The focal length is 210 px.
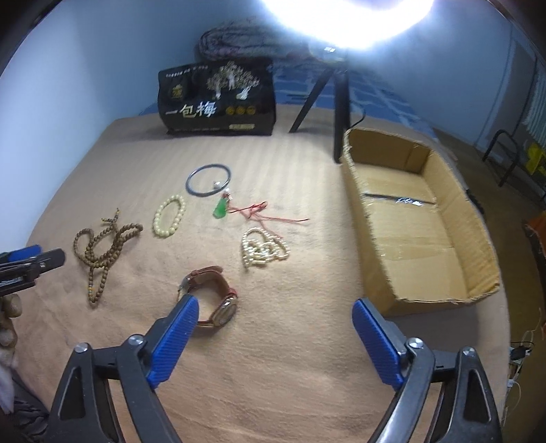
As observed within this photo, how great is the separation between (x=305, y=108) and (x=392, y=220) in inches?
9.88

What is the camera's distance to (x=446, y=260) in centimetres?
20.7

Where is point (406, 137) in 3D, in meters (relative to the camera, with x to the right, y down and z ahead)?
(0.320, -0.210, 0.414)

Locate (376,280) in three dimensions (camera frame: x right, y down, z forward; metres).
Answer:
(0.087, 0.049, 0.161)

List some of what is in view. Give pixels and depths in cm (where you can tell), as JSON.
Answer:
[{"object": "black printed bag", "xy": [218, 99], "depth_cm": 34.3}, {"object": "open cardboard box", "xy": [418, 222], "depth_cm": 24.7}, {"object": "watch", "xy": [216, 295], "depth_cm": 20.1}, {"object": "necklace", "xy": [101, 246]}, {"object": "tripod", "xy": [336, 100], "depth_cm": 29.5}]

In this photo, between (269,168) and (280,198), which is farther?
(269,168)

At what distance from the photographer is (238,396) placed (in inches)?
5.51

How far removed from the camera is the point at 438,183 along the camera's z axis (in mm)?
265

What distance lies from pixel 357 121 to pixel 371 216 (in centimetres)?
30.5

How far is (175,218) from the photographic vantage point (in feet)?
0.870

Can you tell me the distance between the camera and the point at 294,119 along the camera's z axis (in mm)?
430

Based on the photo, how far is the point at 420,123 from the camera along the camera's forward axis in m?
0.512

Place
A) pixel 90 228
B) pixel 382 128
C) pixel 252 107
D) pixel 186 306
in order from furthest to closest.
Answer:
pixel 382 128 > pixel 252 107 > pixel 90 228 > pixel 186 306

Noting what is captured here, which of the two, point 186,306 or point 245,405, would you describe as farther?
point 245,405

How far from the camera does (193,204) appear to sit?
27.9 cm

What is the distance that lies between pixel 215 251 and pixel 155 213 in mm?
119

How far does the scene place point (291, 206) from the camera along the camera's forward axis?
0.890ft

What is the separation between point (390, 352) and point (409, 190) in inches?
11.78
